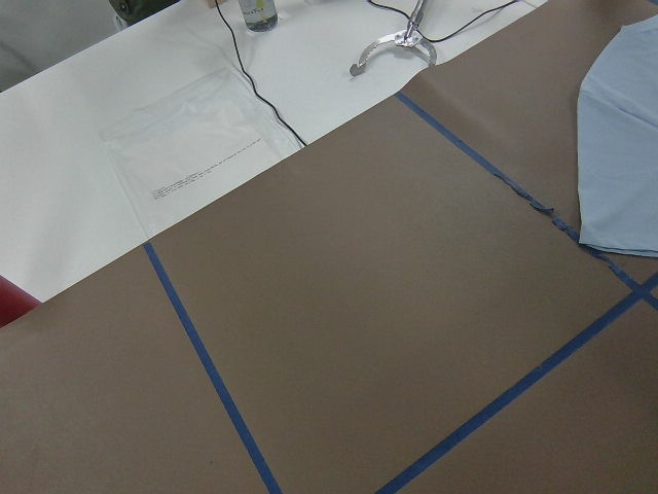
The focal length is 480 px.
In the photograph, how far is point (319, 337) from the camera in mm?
511

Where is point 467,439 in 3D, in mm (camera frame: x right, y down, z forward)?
(126, 174, 437)

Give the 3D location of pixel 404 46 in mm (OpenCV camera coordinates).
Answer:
(138, -374, 881)

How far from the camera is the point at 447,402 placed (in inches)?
17.95

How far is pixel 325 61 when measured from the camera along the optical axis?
913 millimetres

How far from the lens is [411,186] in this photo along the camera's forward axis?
595 mm

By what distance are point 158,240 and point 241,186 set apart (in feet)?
0.414

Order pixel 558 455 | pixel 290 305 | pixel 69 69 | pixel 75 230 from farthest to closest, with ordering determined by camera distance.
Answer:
1. pixel 69 69
2. pixel 75 230
3. pixel 290 305
4. pixel 558 455

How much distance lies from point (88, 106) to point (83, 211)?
0.901 feet

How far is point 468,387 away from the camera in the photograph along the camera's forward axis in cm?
46.0

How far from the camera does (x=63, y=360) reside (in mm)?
544

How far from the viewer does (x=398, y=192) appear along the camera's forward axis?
59.3 centimetres

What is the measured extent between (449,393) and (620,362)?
0.162m

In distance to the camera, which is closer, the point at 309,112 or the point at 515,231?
the point at 515,231

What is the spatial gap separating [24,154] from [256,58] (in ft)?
1.580

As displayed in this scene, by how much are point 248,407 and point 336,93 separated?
1.929 feet

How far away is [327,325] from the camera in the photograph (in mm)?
516

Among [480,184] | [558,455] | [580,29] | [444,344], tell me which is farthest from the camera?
[580,29]

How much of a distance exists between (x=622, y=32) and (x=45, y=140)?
3.276 ft

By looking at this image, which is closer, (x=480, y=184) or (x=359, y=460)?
(x=359, y=460)

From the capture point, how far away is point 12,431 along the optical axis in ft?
1.668

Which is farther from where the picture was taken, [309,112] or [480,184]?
[309,112]

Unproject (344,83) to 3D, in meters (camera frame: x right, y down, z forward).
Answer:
(0.028, -0.302, 0.871)
